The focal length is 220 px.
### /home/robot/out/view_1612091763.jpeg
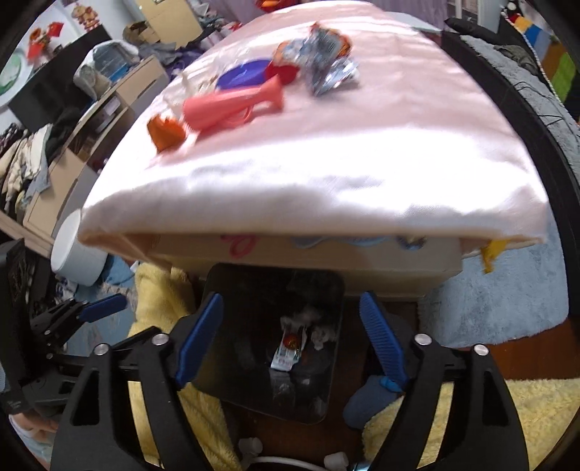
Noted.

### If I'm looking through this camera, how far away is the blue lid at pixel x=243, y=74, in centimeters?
roughly 23.8 cm

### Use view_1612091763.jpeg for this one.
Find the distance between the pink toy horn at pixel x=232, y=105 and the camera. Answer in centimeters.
roughly 16.5 cm

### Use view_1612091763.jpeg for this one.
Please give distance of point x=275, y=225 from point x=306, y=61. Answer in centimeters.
roughly 14.4 cm

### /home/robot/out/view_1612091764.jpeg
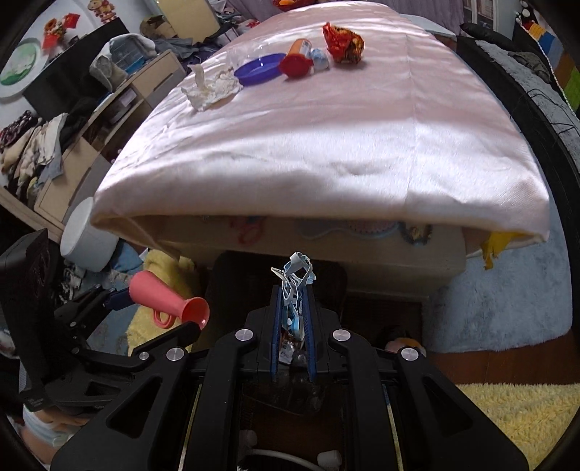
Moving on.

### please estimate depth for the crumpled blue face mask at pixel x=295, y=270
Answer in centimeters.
roughly 13.5 cm

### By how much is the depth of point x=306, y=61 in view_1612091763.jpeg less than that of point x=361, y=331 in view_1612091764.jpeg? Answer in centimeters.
27.1 cm

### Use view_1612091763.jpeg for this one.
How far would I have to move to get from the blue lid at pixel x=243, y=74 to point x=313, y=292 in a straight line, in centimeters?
roughly 30.5 cm

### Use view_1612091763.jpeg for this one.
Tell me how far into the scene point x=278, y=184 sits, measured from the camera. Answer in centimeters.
roughly 13.3 cm

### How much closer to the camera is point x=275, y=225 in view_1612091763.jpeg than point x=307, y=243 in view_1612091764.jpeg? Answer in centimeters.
14.8 cm

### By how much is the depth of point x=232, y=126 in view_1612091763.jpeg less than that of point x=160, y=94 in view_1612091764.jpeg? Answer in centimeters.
100.1 cm

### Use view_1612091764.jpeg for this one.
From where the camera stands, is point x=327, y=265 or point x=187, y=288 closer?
point x=327, y=265

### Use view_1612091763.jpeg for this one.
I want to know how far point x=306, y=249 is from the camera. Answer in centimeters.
roughly 28.1 cm

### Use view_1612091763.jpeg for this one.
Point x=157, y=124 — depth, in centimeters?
roughly 17.5 cm

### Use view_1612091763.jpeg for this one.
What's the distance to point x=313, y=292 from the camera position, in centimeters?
roughly 27.1 cm

